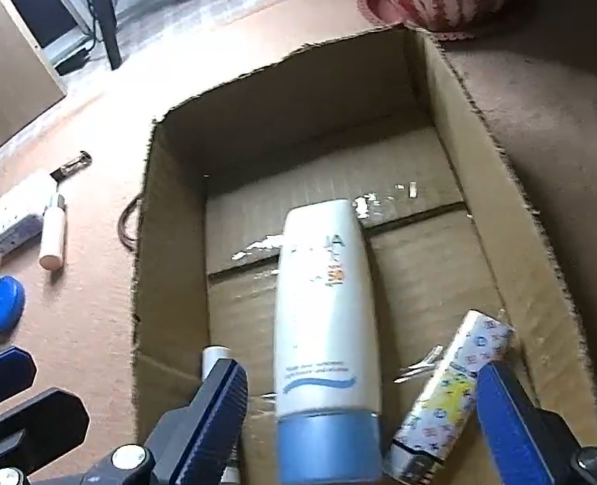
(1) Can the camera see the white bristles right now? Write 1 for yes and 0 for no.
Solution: 0
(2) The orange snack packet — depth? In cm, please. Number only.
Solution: Not found
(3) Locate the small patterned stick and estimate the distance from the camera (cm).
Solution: [449, 398], 17.6 cm
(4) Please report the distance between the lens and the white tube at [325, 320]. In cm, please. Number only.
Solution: 19.7
